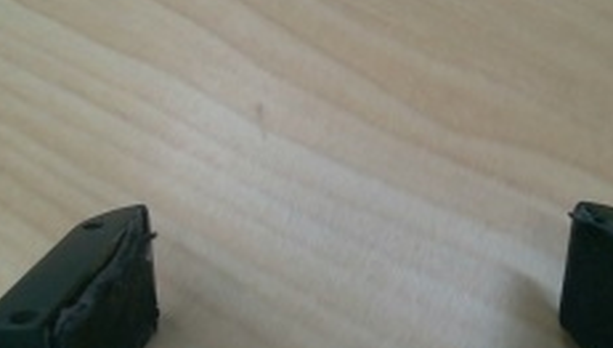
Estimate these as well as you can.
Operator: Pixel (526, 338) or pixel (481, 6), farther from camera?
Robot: pixel (481, 6)
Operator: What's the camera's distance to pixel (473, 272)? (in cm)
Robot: 11.2
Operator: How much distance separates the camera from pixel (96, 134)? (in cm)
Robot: 12.8
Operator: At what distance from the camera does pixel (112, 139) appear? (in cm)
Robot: 12.8
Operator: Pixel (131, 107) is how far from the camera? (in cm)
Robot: 13.2
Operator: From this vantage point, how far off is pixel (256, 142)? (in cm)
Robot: 12.8
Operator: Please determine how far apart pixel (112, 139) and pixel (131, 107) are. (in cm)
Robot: 0.9
